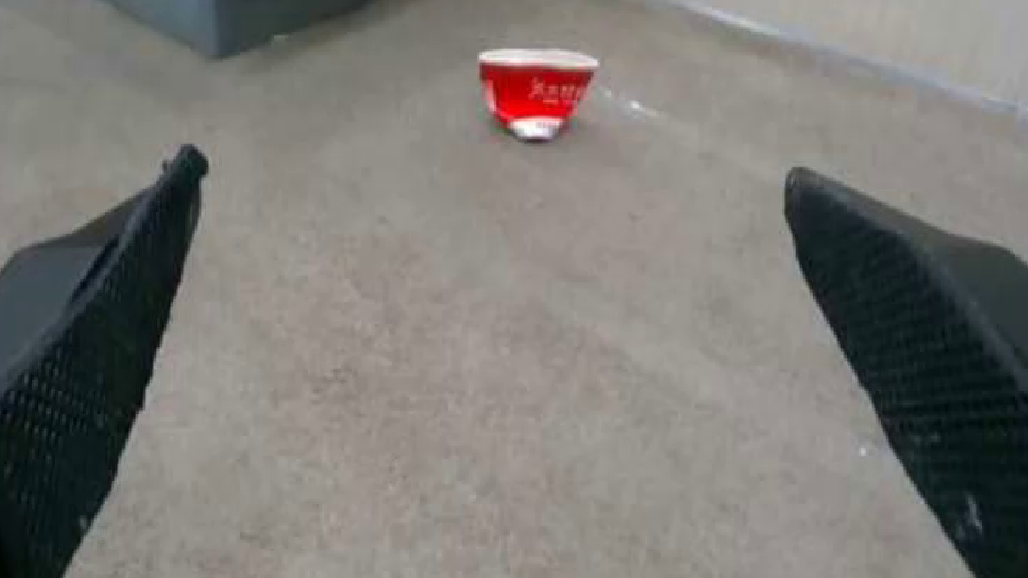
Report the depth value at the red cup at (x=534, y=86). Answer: 90 cm
